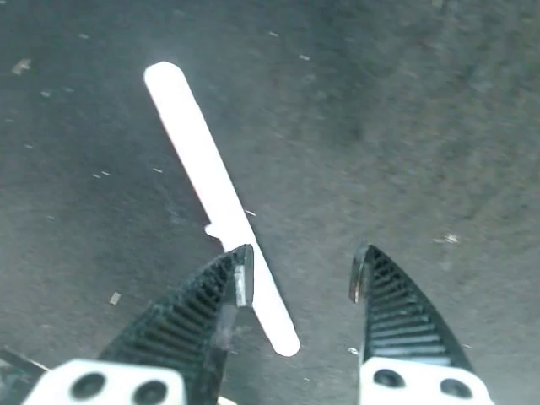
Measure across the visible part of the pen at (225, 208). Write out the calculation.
True size ≈ 1.6 cm
Opposite edges: (207, 216), (240, 202)
Size in the image = √((240 − 207)² + (216 − 202)²) = 36 px
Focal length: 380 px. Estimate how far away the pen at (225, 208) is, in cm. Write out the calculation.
Distance from the camera = focal length × true size / size in the image = 380 × 1.6 / 36 = 16.9 cm
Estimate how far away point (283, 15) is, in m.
0.138
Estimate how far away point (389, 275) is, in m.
0.113
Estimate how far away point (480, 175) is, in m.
0.160
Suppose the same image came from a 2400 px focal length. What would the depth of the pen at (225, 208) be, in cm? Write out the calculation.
Distance from the camera = focal length × true size / size in the image = 2400 × 1.6 / 36 = 106.7 cm
